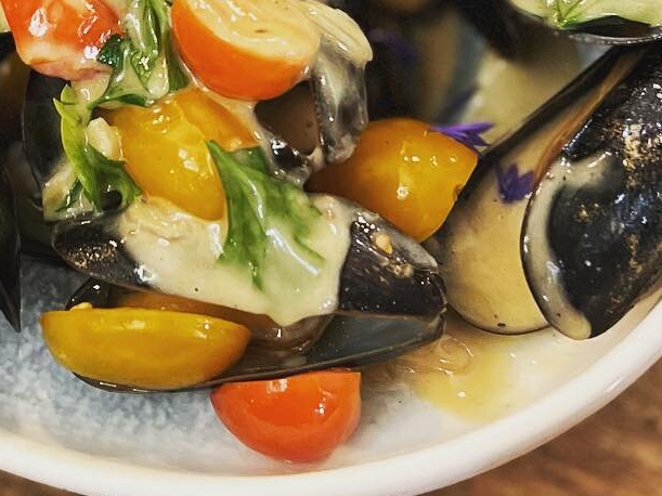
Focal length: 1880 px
hmm, the yellow cherry tomato at (146, 342) or the cooked mussel at (177, 243), which one is actually larger
Answer:
The cooked mussel.
how long is the thing, the black mussel shell at (361, 274)
Answer:
67 millimeters.
